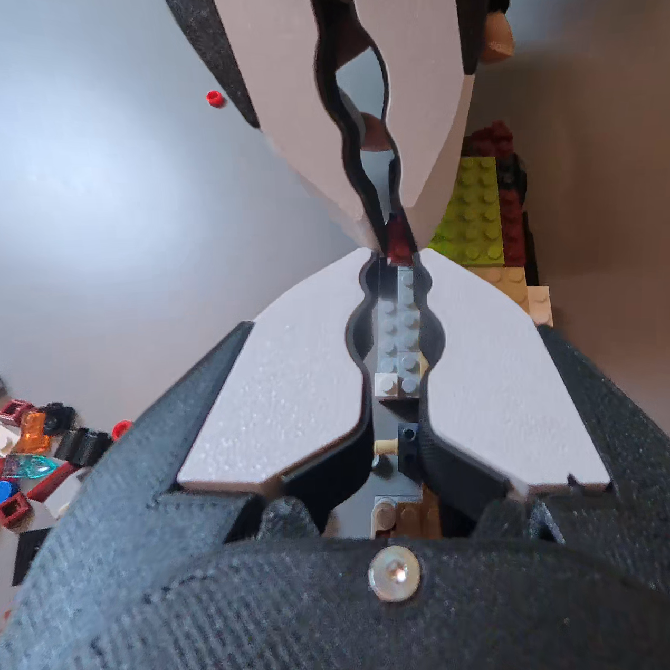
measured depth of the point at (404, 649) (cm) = 4.8
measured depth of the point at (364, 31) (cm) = 10.4
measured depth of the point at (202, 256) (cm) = 19.7
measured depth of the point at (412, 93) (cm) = 10.8
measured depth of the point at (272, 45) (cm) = 11.2
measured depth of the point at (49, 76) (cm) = 23.9
